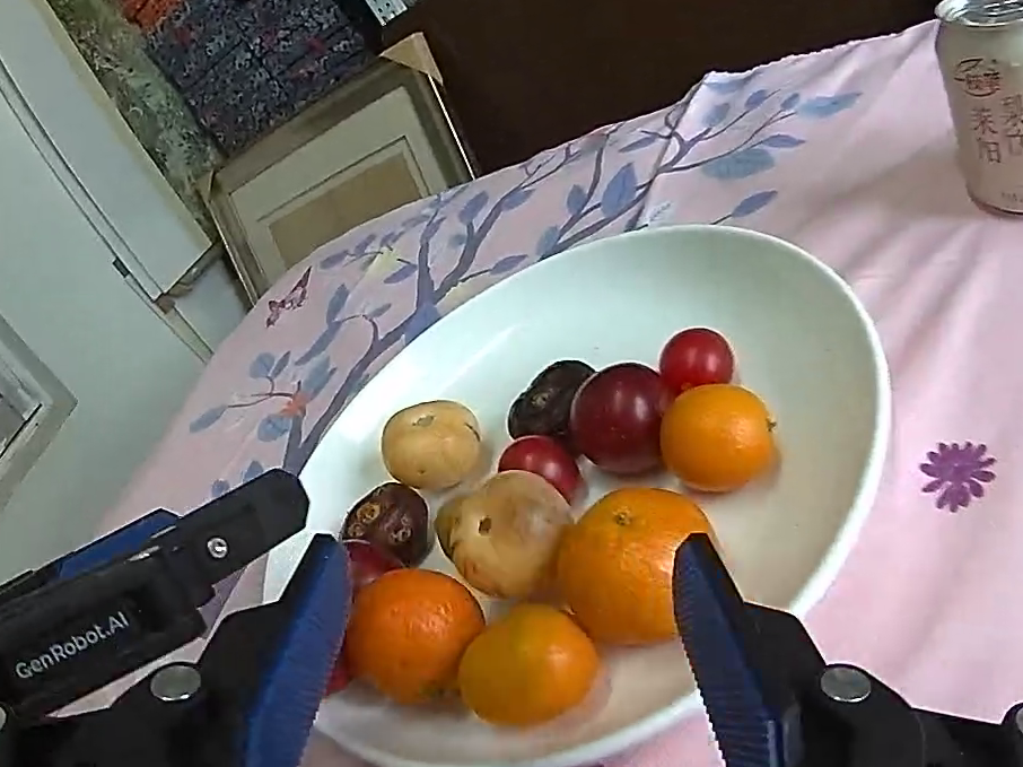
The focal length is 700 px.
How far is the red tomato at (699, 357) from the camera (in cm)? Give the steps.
Physical span ~ 2.8 cm
Opposite edges: (659, 367), (731, 350)
Apparent span = sqrt((731 - 659)**2 + (367 - 350)**2) = 74 px
Depth = focal length * physical span / apparent span = 700 * 2.8 / 74 = 26.5 cm
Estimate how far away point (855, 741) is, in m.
0.064
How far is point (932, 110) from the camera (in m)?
0.323
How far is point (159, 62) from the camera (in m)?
1.356
